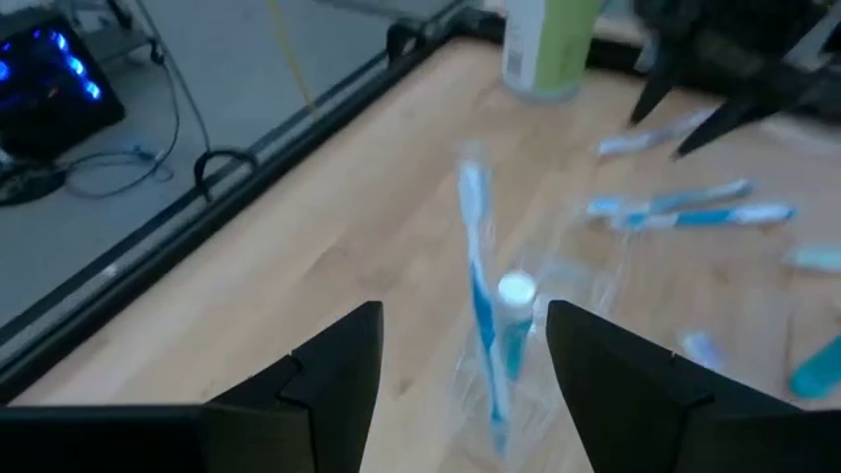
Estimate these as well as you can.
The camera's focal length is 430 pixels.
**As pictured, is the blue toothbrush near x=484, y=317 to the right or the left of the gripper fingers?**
right

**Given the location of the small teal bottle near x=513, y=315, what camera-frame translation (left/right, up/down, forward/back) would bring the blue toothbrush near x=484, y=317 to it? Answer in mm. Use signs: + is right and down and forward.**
18, -1, 0

